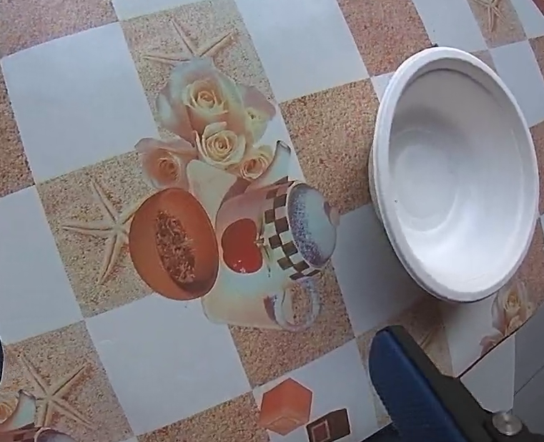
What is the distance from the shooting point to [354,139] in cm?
23.7

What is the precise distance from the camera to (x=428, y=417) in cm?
8.3

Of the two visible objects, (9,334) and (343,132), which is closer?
(9,334)

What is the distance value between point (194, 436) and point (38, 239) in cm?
12.4

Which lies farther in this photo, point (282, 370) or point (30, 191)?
point (282, 370)

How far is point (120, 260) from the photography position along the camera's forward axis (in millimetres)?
191

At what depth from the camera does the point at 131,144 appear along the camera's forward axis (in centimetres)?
19.4

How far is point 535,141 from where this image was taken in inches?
11.87

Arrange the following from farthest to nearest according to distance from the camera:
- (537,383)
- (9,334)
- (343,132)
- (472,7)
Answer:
(537,383)
(472,7)
(343,132)
(9,334)

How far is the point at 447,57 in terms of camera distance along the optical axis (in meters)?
0.21

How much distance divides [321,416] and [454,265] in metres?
0.11

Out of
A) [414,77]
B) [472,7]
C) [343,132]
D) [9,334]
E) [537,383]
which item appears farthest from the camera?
[537,383]

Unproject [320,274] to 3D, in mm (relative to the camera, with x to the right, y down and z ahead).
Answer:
(26, 28, 229)

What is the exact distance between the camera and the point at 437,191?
255 mm

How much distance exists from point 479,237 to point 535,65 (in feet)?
0.58

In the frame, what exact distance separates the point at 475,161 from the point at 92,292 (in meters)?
0.23

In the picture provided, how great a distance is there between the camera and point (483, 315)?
272 millimetres

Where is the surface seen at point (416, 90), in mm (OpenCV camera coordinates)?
(80, -69, 223)

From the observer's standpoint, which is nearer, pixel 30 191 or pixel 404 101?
pixel 30 191

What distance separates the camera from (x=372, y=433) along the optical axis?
0.787ft

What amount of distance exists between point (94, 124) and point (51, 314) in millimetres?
91

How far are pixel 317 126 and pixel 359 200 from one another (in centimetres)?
4.6

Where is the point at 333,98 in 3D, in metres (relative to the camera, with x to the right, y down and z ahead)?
(0.035, -0.066, 0.233)
